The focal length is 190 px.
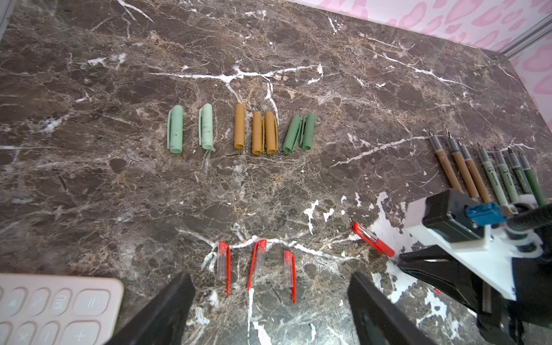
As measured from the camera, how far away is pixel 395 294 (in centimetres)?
25.4

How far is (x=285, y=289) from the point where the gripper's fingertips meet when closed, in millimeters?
148

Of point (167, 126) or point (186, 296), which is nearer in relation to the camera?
point (186, 296)

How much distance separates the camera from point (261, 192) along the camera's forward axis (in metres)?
0.249

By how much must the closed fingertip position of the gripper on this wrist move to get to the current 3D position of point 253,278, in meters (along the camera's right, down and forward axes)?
(-0.018, 0.061, 0.120)

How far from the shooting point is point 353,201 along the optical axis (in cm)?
28.1

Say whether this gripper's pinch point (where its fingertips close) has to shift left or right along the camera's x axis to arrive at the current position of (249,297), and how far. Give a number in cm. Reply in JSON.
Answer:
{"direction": "left", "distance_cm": 2.2}

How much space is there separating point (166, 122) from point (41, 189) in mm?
132

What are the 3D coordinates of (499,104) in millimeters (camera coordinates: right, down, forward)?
(576, -159, 484)

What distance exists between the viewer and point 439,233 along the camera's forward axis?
166 millimetres

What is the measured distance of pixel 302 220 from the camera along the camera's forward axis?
9.93 inches

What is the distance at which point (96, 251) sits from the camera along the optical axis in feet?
0.611

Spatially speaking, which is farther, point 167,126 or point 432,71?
point 432,71

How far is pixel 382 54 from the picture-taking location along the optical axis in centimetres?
41.6

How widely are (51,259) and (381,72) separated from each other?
1.809 feet

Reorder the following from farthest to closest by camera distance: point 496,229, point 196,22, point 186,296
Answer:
point 196,22 → point 496,229 → point 186,296

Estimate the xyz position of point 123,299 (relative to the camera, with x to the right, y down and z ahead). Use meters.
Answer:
(-0.137, 0.112, 0.181)

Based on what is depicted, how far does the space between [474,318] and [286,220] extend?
306mm

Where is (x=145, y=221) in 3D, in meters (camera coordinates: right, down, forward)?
(-0.131, 0.049, 0.205)

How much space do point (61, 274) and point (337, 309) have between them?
0.283m

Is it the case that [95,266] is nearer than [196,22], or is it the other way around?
[95,266]

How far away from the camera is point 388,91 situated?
383mm

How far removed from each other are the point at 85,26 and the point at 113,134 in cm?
15.8

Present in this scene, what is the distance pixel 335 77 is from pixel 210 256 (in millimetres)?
341

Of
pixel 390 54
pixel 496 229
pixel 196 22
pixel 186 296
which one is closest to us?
pixel 186 296

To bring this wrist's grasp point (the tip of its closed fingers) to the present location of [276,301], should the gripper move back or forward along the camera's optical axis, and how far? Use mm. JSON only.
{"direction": "forward", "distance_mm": 119}

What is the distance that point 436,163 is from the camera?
355 mm
